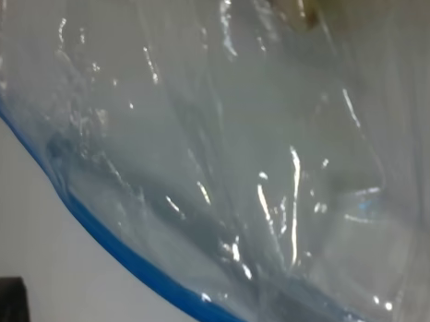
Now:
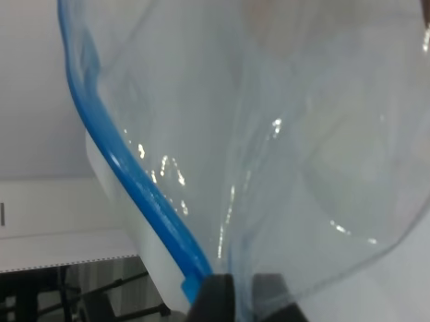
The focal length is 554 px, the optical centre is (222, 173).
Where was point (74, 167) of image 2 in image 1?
out of view
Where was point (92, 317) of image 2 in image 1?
on the gripper
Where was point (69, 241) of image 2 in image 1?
out of view
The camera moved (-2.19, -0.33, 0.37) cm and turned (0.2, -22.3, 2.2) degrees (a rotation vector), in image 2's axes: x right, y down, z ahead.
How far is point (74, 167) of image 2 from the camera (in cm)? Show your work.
Same point in image 1: out of view, so can't triangulate
Estimated depth ≈ 91.0 cm
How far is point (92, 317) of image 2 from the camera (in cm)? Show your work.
Same point in image 1: it moves with the camera, so can't triangulate
Estimated depth ≈ 10.4 cm
